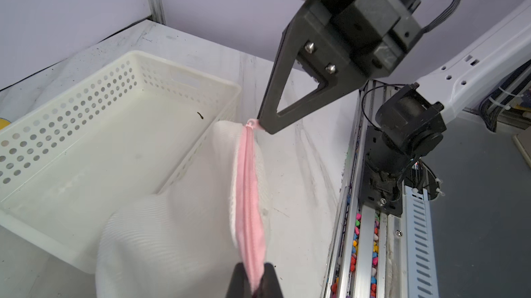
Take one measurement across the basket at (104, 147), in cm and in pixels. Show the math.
True span ≈ 34.3 cm
Opposite edges: (8, 229), (164, 59)
Span in the image = √((164 − 8)² + (229 − 59)²) = 231 px
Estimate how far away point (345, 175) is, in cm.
43.5
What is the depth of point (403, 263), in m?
0.341
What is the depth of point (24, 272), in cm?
28.2
